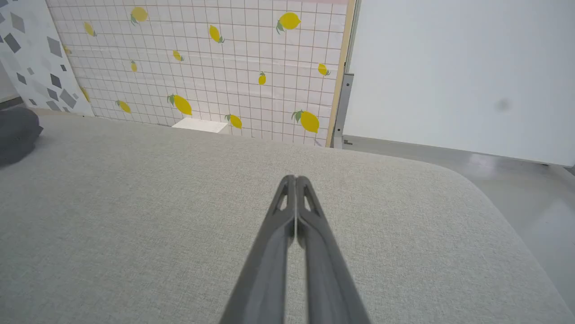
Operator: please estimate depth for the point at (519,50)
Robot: It's roughly 29.0 in from the lens.
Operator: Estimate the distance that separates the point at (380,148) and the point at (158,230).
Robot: I get 39.8 in.
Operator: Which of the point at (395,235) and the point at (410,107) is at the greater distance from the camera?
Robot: I think the point at (410,107).
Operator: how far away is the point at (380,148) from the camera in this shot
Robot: The depth is 41.5 in.
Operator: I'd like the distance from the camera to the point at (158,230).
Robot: 9.8 in or so.
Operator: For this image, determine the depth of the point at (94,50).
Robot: Roughly 35.9 in.
